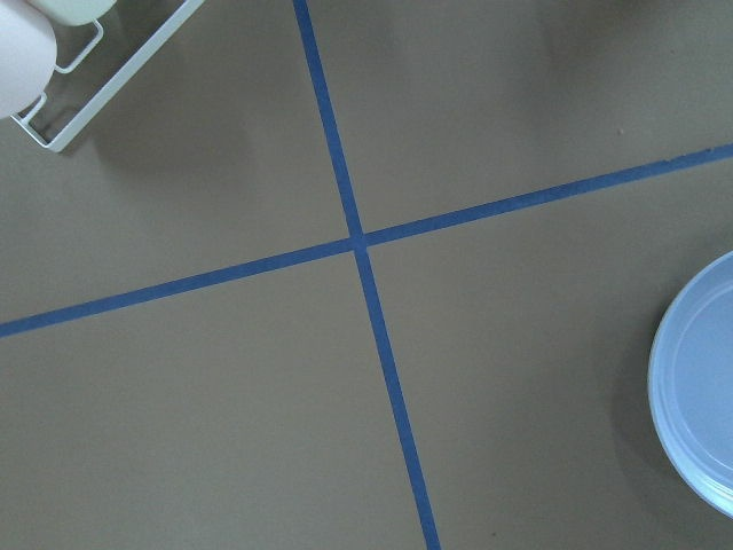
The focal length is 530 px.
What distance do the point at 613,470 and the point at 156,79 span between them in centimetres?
44.2

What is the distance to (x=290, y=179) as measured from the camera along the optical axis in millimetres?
394

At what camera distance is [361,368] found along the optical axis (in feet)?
1.281

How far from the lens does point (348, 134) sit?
394 mm

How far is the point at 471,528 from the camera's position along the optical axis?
0.386 metres

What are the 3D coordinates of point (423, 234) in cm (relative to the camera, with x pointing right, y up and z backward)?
(4.1, 3.2, -39.1)

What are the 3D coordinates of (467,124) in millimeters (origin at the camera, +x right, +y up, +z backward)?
(74, 113, -392)

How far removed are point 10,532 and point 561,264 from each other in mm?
455

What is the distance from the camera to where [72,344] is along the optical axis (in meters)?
0.396

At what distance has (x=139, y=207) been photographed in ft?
1.302

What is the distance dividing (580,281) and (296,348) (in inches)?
8.39

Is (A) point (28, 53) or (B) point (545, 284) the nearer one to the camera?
(A) point (28, 53)

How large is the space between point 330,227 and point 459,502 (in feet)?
0.726

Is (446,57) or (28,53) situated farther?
(446,57)

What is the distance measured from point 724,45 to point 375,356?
0.343m

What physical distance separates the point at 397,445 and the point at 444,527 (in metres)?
0.068

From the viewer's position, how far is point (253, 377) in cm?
39.2

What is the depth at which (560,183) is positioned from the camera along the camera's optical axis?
1.276 ft

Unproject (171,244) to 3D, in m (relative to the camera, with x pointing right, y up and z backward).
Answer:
(-0.145, 0.025, -0.396)

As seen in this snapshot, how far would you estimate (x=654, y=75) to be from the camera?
38.8 cm
